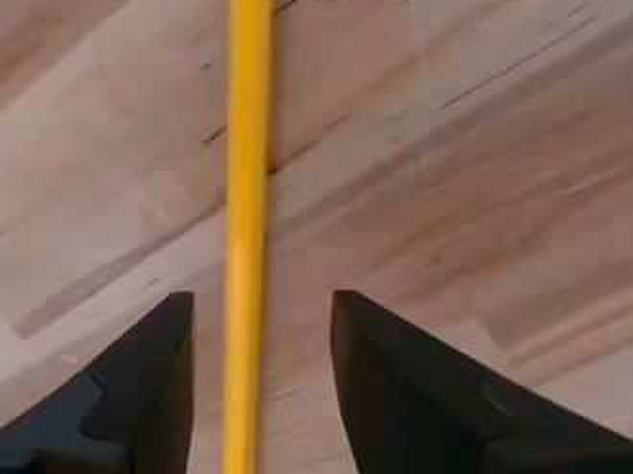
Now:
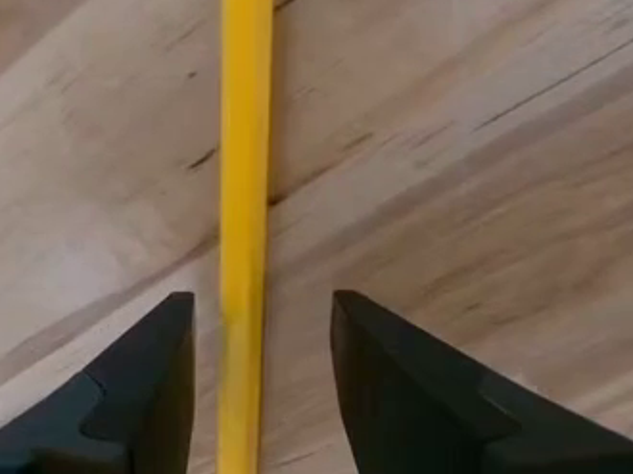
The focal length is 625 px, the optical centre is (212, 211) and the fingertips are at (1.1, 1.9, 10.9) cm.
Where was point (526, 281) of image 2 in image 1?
[479, 238]
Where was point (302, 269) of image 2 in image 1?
[294, 228]
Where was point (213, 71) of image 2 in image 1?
[223, 64]
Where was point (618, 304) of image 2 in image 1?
[555, 257]
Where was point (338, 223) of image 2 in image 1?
[323, 190]
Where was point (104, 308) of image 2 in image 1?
[129, 261]
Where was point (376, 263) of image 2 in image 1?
[356, 224]
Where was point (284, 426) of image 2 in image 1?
[281, 365]
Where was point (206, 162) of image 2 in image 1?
[216, 138]
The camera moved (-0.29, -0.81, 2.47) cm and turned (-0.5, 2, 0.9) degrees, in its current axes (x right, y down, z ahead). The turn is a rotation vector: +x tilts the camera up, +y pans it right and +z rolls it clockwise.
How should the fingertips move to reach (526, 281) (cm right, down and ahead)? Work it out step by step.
Same point in image 1: (479, 238)
Lens distortion: small
Without the rotation = (479, 238) rotated by (0.5, -2, -0.9) degrees = (454, 228)
Parallax in x = 454 - 526 = -72 px
Pixels from centre = 454 - 212 = 242 px
Depth = (focal length * move right - pixels from centre * move ahead) / parallax = (625 * (-0.29) - 242 * 2.47) / (-72) = (-181.25 - 597.74) / (-72) = -778.99 / (-72) = 10.8 cm
Right of the camera = (x - centre x) * depth / focal length = (526 - 212) * 10.8 / 625 = 5.4 cm
Down from the camera = (y - centre y) * depth / focal length = (281 - 211) * 10.8 / 625 = 1.2 cm
From the fingertips = (right, down, depth) - fingertips = (5.4, 1.2, 10.8) - (1.1, 1.9, 10.9) = (4.3, -0.7, -0.1) cm
Would the fingertips close on that exact spot? maybe
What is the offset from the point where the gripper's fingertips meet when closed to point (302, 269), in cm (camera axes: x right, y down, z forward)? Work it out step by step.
Same point in image 1: (294, 228)
Lens distortion: small
Without the rotation = (294, 228) rotated by (0.5, -2, -0.9) degrees = (272, 221)
Parallax in y = 221 - 269 = -48 px
Pixels from centre = 221 - 211 = 10 px
Depth = (focal length * move down - pixels from centre * move ahead) / parallax = (625 * (-0.81) - 10 * 2.47) / (-48) = (-506.25 - 24.7) / (-48) = -530.95 / (-48) = 11.1 cm
Right of the camera = (x - centre x) * depth / focal length = (302 - 212) * 11.1 / 625 = 1.6 cm
Down from the camera = (y - centre y) * depth / focal length = (269 - 211) * 11.1 / 625 = 1.0 cm
From the fingertips = (right, down, depth) - fingertips = (1.6, 1.0, 11.1) - (1.1, 1.9, 10.9) = (0.5, -0.9, 0.2) cm
Would the fingertips close on that exact spot? yes
